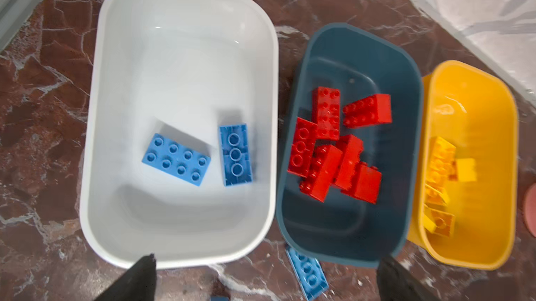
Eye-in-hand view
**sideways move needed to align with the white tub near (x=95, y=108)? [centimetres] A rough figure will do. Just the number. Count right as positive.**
-14

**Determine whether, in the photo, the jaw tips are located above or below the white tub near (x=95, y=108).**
below

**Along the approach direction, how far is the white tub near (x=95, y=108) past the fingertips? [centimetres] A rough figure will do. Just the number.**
12

